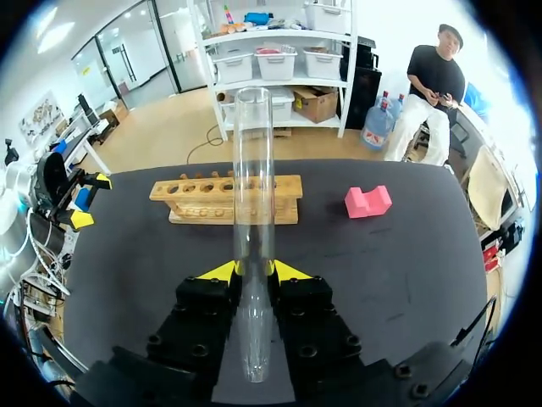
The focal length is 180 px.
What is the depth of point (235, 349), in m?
0.18
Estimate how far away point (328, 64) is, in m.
1.00
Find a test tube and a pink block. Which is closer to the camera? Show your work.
Test tube: pixel (252, 131), depth ≈ 9.9 cm
Pink block: pixel (375, 203), depth ≈ 27.7 cm
Compare the depths: 9.9 < 27.7
Closer to the camera: test tube
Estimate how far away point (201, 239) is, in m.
0.30
